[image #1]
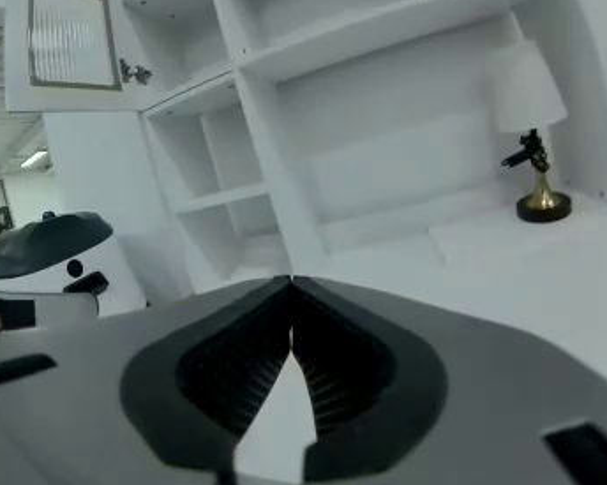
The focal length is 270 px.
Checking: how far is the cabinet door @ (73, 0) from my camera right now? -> 29.3 centimetres
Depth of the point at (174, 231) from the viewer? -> 62.9 centimetres
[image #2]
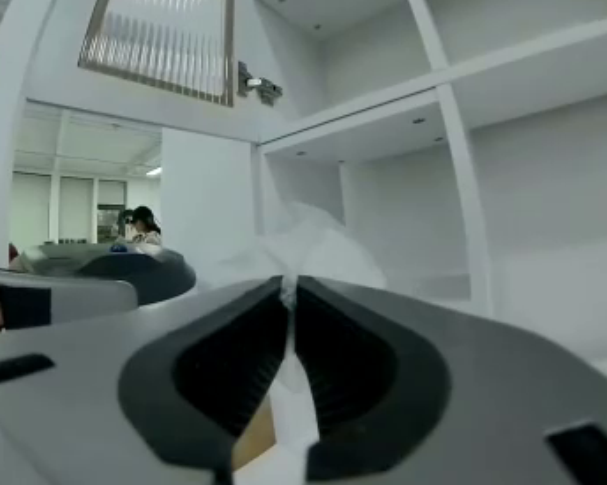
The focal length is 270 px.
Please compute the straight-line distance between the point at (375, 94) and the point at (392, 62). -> 29.9 centimetres
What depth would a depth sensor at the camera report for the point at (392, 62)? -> 45.5 centimetres
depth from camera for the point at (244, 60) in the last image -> 35.6 centimetres
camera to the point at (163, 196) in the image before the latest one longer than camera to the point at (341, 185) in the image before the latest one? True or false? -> false
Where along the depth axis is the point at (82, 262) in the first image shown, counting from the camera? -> 70.7 centimetres
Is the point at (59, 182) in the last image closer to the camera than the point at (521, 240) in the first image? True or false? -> false
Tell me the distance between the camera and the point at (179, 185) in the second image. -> 120.4 centimetres
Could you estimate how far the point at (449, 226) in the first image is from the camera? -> 67.0 centimetres
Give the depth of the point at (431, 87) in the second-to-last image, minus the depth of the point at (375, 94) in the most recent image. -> 31.0 centimetres
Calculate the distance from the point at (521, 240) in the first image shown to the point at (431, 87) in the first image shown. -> 42.9 centimetres
